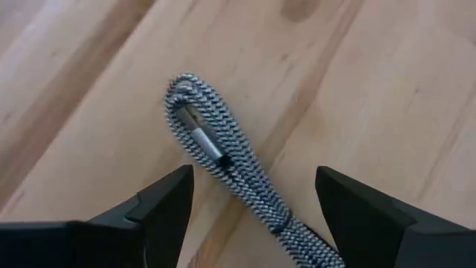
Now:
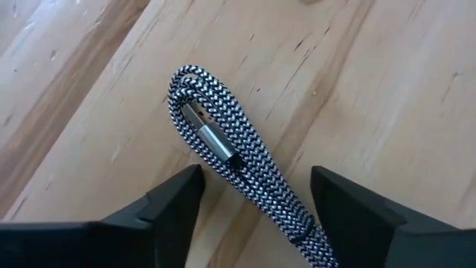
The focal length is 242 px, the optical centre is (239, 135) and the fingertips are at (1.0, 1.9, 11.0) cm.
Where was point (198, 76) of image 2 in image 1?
[194, 83]
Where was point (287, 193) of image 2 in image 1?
[269, 189]
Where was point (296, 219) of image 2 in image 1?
[276, 212]
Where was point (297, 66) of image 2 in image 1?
[282, 76]
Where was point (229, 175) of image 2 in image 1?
[218, 173]
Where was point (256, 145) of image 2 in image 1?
[244, 147]
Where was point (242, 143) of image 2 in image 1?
[231, 144]
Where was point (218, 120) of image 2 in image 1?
[210, 124]
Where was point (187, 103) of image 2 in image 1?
[183, 107]
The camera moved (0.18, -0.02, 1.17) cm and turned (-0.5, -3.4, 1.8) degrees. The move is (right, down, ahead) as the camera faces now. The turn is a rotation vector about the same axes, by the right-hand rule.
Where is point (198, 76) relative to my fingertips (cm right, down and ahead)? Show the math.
Match in image 1: (194, 83)
Lens distortion: small
Corrected for the turn = (194, 83) rotated by (0.5, 3.4, -1.8) degrees = (207, 82)
Shift in x = 207 - 198 = 9 px, too small to triangulate
Estimated depth ~ 9.2 cm
Right of the camera = (x - centre x) * depth / focal length = (198 - 239) * 9.2 / 242 = -1.6 cm
Down from the camera = (y - centre y) * depth / focal length = (76 - 135) * 9.2 / 242 = -2.2 cm
Offset = (right, down, depth) - fingertips = (-1.6, -2.2, 9.2) - (1.0, 1.9, 11.0) = (-2.6, -4.1, -1.8) cm
Would the fingertips close on that exact spot? no
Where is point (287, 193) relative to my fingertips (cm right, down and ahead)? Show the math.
Match in image 1: (269, 189)
Lens distortion: small
Corrected for the turn = (269, 189) rotated by (0.5, 3.4, -1.8) degrees = (285, 186)
Shift in y = 186 - 193 = -7 px, too small to triangulate
Estimated depth ~ 9.4 cm
Right of the camera = (x - centre x) * depth / focal length = (287 - 239) * 9.4 / 242 = 1.9 cm
Down from the camera = (y - centre y) * depth / focal length = (193 - 135) * 9.4 / 242 = 2.3 cm
Offset = (right, down, depth) - fingertips = (1.9, 2.3, 9.4) - (1.0, 1.9, 11.0) = (0.9, 0.4, -1.6) cm
Would the fingertips close on that exact spot? yes
